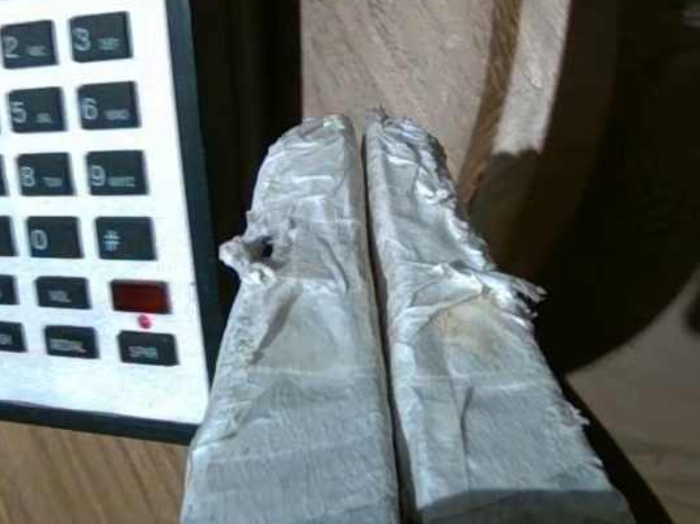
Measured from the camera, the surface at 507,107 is 190 millimetres away.
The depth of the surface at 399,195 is 106 millimetres.
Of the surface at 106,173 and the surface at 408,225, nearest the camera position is the surface at 408,225.
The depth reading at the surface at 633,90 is 722 millimetres.
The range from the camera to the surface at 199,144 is 179 millimetres.
